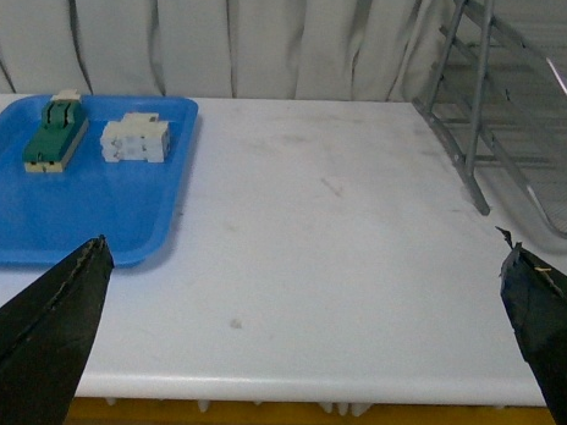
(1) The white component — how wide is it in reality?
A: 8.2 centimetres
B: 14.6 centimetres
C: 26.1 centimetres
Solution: A
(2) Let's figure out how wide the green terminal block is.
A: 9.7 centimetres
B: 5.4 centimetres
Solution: B
